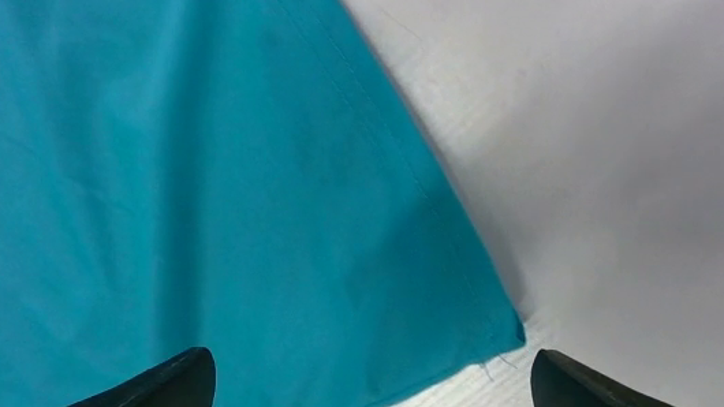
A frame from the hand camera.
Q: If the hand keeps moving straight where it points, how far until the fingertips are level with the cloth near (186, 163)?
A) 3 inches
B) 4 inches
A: B)
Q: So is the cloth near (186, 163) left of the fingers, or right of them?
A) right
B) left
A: B)
